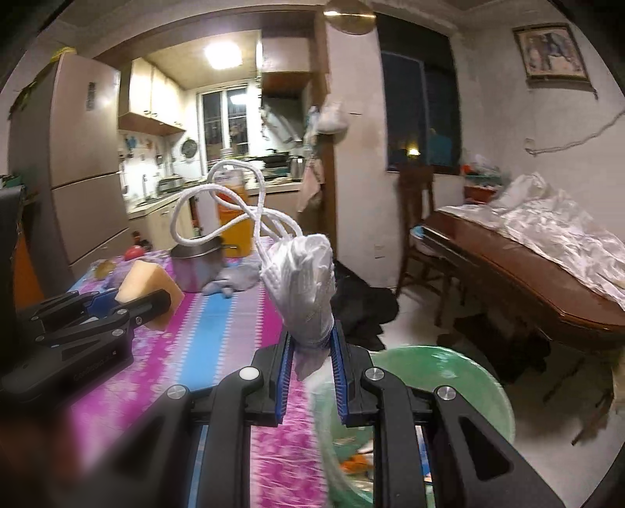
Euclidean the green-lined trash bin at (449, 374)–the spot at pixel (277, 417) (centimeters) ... 33.0
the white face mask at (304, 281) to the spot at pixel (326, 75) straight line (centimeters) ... 154.7
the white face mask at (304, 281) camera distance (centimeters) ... 8.5
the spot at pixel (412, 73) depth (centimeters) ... 124.1
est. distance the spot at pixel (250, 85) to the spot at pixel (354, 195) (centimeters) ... 281.8
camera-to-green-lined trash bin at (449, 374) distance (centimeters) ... 28.9
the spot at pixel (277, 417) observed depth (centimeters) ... 6.4
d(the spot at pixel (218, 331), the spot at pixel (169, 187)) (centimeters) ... 302.0
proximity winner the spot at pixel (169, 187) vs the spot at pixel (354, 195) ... spot at pixel (354, 195)
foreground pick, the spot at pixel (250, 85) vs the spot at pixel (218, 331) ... spot at pixel (218, 331)
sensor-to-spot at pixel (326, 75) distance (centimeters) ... 110.7
